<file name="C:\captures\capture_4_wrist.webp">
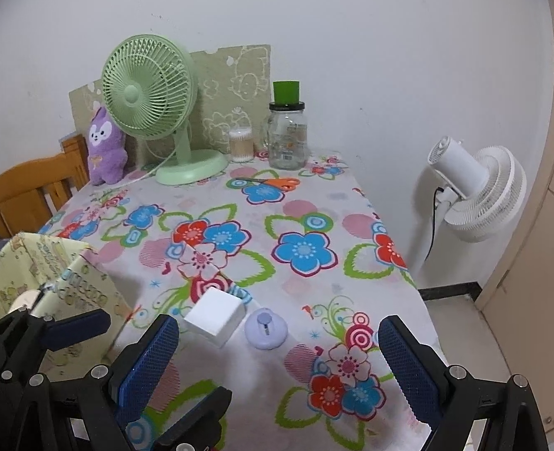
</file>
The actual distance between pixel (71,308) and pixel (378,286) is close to 307 mm.
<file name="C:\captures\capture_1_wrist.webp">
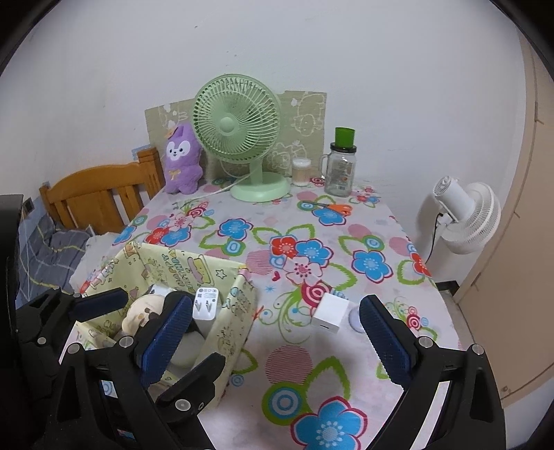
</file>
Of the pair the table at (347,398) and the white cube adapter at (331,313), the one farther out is the white cube adapter.
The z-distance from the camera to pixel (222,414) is 175 mm.
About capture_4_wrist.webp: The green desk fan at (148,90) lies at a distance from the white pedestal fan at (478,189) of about 743 mm.
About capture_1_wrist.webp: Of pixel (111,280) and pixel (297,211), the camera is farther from pixel (297,211).
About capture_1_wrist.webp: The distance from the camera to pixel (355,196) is 570 mm.
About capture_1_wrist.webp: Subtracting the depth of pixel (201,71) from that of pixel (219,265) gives -231 mm.
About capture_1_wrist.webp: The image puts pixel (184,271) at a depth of 266 mm.
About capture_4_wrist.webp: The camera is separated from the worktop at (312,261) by 301 mm.
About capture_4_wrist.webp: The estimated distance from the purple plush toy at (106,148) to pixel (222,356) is 588 mm.
